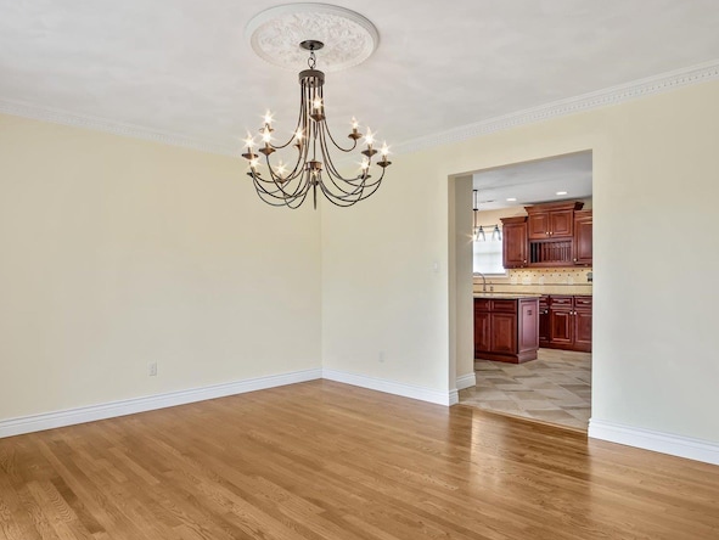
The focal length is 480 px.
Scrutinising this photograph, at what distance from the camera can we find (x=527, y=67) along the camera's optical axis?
339 cm

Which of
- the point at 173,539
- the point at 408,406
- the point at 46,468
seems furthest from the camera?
the point at 408,406

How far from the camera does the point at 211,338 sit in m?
5.27

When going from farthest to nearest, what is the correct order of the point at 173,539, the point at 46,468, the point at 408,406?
the point at 408,406 → the point at 46,468 → the point at 173,539

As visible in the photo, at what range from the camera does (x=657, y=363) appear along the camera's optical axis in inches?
144

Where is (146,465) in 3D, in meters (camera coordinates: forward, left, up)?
(3.36, 1.50, -1.37)

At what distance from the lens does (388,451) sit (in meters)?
3.65

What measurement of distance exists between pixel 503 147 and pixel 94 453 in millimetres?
4283

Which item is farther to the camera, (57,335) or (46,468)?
(57,335)

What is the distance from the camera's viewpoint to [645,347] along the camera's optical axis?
12.2 ft

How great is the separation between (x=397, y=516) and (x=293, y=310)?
3.66 meters

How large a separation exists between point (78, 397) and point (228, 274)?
1.89m

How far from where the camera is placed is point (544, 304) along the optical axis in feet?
28.8

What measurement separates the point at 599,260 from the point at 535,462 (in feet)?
5.53

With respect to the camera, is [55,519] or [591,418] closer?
[55,519]

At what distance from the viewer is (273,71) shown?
3362 mm

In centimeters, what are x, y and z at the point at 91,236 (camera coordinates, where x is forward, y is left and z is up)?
(443, 248, 31)

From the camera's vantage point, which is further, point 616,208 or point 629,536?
point 616,208

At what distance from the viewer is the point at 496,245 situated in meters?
10.0

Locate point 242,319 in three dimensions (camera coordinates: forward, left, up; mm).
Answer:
(5548, 1351, -570)

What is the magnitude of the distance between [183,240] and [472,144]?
3122mm

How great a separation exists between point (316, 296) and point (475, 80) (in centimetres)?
352

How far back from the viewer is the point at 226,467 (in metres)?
3.33
